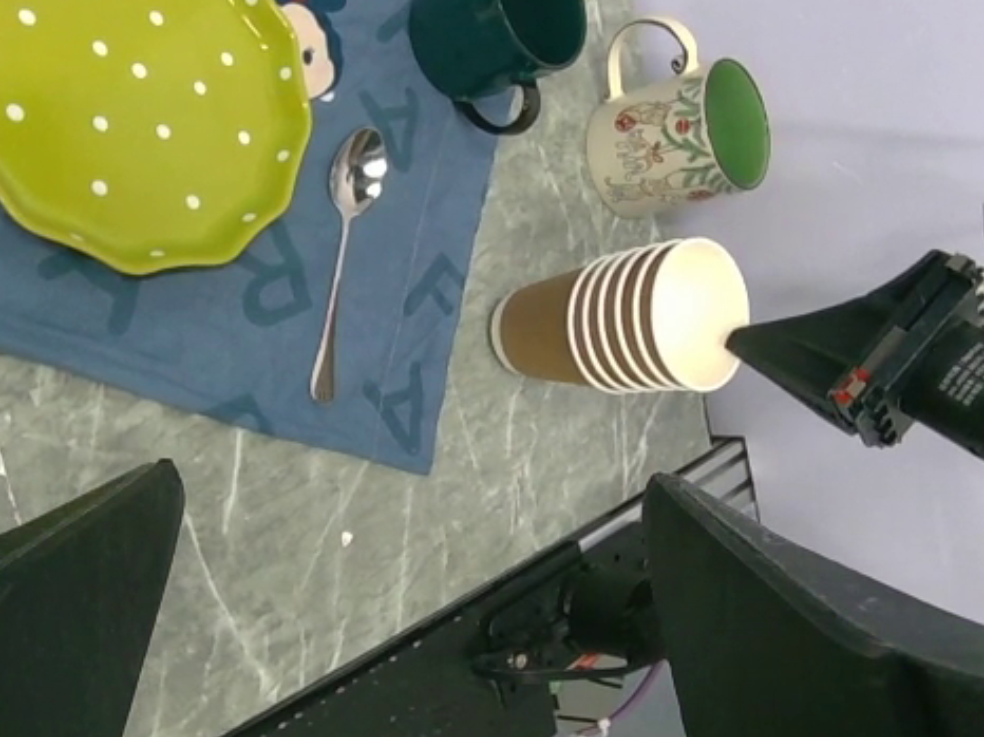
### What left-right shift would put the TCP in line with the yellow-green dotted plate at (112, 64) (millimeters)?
161 to the left

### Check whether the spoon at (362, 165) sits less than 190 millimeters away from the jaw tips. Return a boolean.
False

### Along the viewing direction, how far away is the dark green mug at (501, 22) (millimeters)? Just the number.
497

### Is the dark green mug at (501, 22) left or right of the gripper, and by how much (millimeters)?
37 to the right

